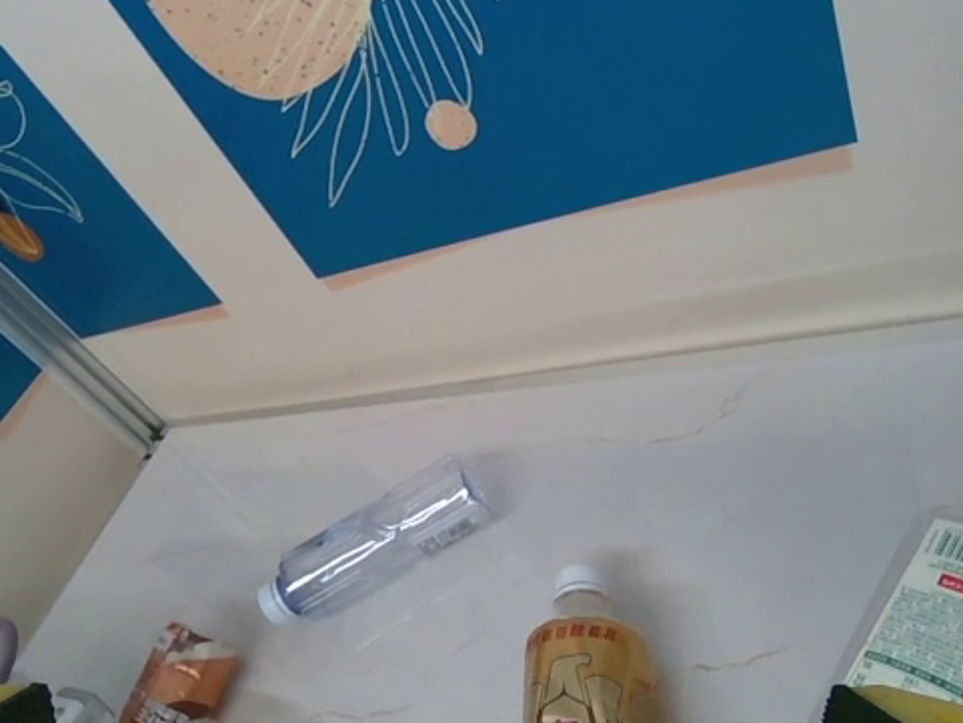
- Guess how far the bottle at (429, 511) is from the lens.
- 55.0 cm
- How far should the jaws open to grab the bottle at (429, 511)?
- 5.4 cm
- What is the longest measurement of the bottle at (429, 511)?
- 18.0 cm
